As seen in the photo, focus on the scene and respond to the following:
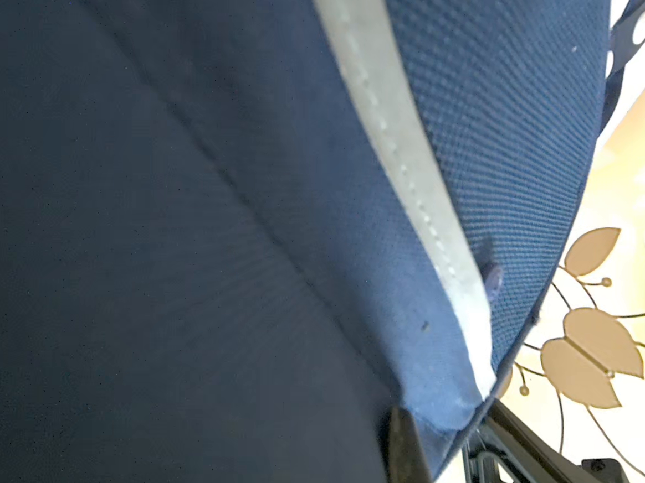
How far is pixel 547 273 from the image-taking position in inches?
4.90

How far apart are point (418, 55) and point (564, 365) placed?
718 mm

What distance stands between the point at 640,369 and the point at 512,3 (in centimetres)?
71.0

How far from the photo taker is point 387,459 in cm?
7.9

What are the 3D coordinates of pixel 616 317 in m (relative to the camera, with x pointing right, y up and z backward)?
(0.494, -0.121, -0.558)

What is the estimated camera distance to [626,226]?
0.568 m

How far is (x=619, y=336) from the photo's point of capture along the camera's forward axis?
1.810 feet

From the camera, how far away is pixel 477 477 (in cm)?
17.4

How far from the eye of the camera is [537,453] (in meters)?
0.158

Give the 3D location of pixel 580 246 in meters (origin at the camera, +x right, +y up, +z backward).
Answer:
(0.470, -0.009, -0.607)

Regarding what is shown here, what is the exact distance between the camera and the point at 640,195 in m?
0.561

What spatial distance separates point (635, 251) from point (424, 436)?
67.2 cm

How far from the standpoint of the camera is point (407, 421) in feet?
0.287

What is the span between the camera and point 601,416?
552 mm

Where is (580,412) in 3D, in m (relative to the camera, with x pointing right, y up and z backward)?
(0.431, -0.267, -0.570)
